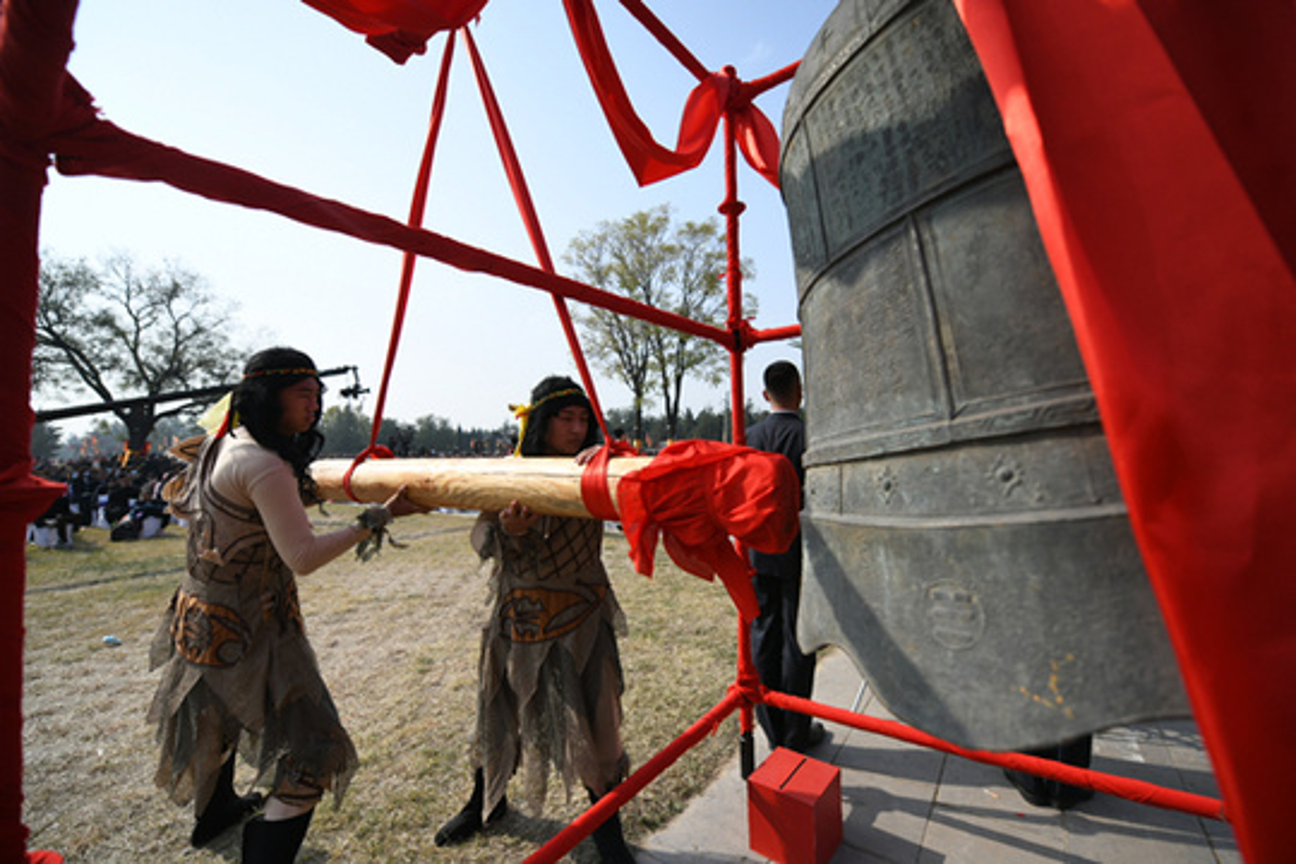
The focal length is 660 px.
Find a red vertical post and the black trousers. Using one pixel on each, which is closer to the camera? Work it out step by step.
Red vertical post: at (735, 390), depth ≈ 227.6 cm
Black trousers: at (781, 658), depth ≈ 309.6 cm
Comparison: 227.6 < 309.6
Closer: red vertical post
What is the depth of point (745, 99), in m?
2.332
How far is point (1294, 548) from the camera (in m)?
0.805
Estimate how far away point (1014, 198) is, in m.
1.021
